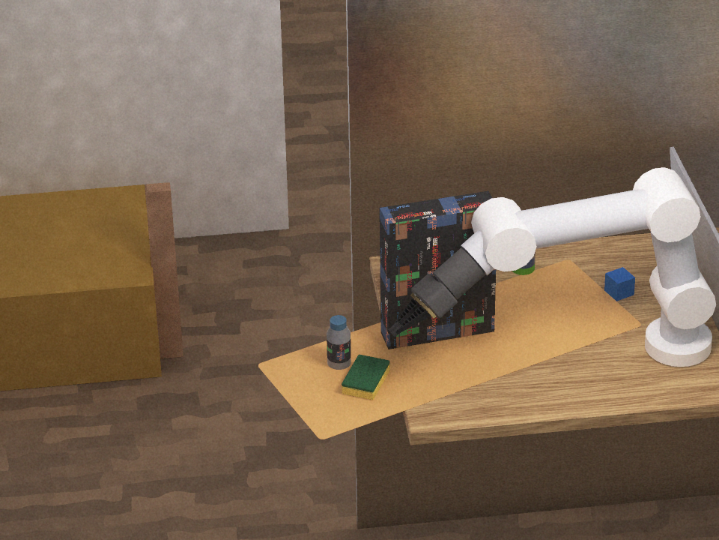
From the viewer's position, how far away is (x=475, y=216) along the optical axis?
3909mm

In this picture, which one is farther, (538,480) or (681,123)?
(538,480)

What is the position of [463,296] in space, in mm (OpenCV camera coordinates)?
(192, 49, 4031)

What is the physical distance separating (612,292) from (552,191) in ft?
1.395

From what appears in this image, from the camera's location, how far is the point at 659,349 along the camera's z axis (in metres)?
3.994

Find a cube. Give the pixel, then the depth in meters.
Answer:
(619, 283), 4.150 meters

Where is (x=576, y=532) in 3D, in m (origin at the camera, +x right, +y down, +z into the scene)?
(0.491, 0.593, 4.980)

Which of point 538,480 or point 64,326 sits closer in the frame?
point 538,480

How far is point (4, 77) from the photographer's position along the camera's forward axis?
5.624 meters

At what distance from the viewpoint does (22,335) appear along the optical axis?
5.343 m

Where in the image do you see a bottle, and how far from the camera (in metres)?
(338, 343), 3.975 metres

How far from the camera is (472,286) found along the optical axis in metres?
4.023

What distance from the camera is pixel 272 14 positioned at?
561.8 centimetres

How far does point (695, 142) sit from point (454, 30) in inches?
23.18

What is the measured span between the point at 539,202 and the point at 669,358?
662mm

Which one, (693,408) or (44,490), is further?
(44,490)

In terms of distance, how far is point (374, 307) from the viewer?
4650mm

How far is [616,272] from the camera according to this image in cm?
417.7

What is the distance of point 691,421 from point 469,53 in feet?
3.665
